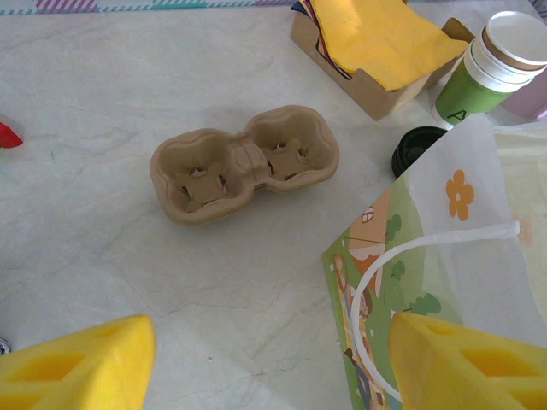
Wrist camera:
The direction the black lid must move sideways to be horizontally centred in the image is left.
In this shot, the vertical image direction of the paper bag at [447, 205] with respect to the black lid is down.
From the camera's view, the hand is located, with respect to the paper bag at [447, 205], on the left.
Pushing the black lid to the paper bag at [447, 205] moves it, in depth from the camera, closer
